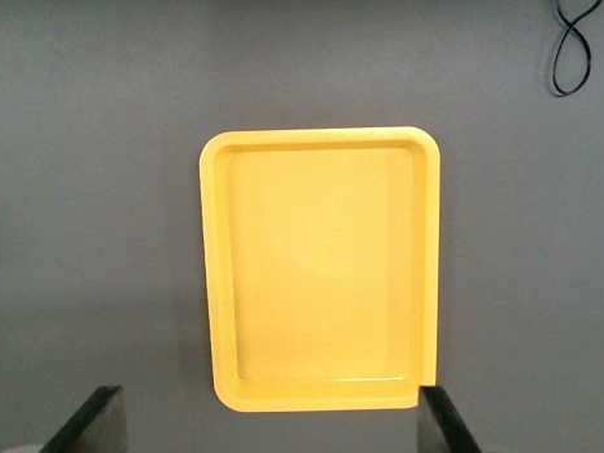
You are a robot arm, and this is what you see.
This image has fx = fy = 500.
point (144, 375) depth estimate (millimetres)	624
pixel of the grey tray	not found
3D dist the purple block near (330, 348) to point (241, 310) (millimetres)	no purple block in view
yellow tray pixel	(323, 272)
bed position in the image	no bed in view
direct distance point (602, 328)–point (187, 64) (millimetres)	586
